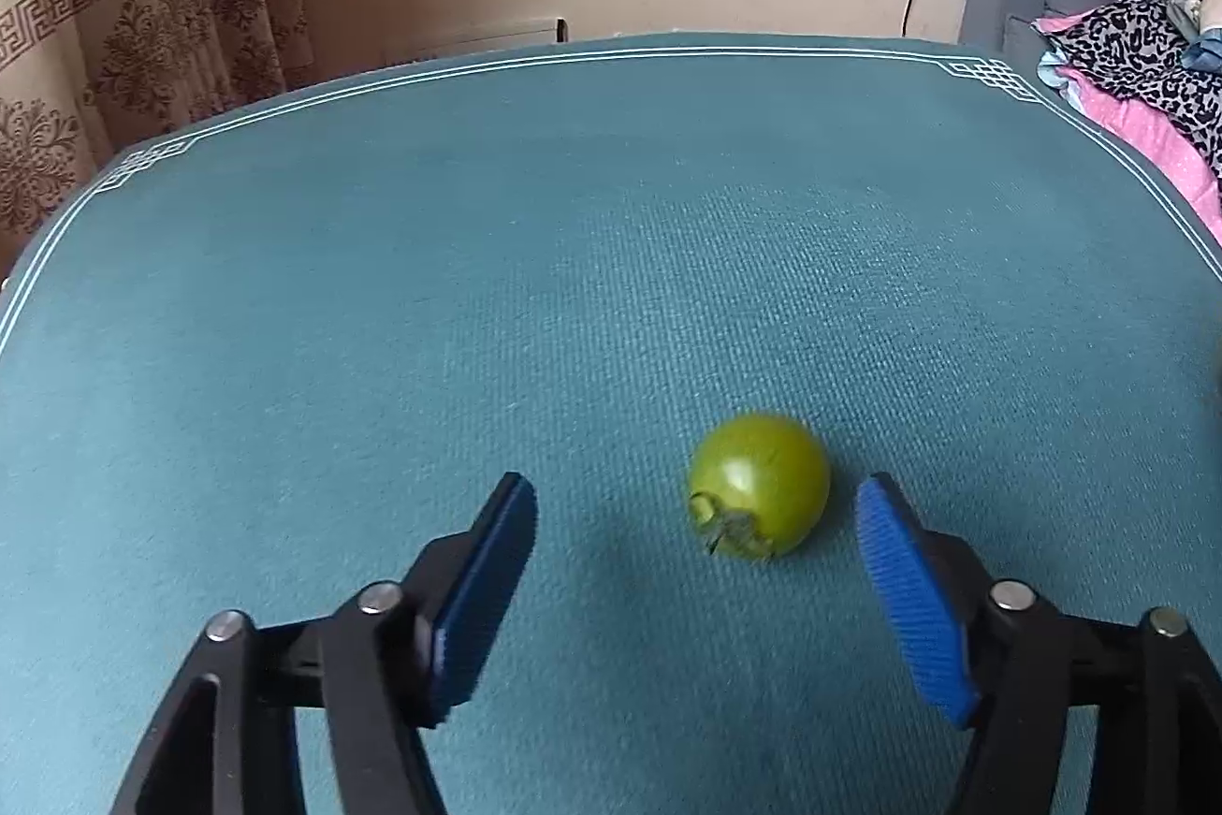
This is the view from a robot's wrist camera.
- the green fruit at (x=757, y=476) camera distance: 12.2 cm
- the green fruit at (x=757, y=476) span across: 3.2 cm
